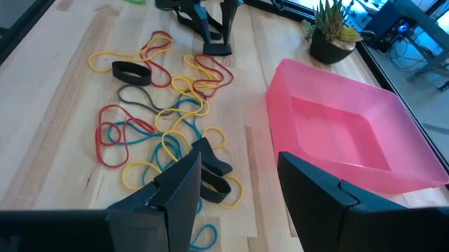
Compared with the jaws, the bright pink translucent bin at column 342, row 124 is off to the right.
The image puts the bright pink translucent bin at a depth of 0.430 m.
